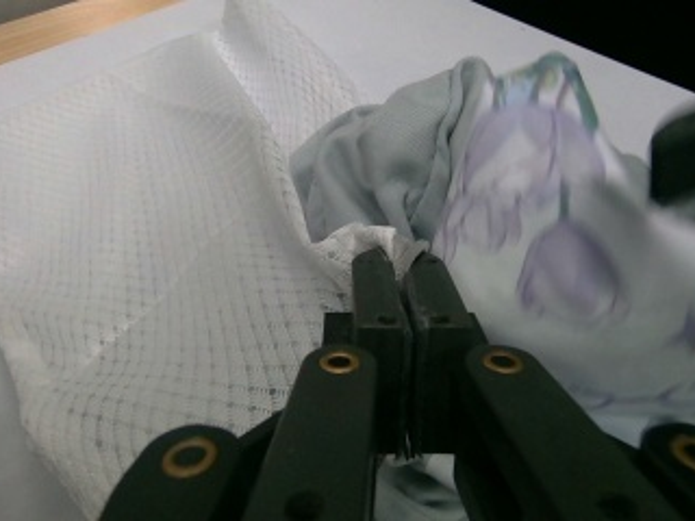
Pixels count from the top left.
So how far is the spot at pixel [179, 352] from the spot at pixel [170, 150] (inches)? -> 5.1 in.
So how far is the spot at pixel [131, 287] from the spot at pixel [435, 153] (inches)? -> 6.0 in.
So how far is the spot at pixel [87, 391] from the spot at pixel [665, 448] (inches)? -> 7.1 in.
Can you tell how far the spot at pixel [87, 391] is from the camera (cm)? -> 17.4 cm.
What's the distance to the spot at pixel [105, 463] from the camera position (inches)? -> 5.8 in.
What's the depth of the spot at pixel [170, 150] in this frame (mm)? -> 264 mm.
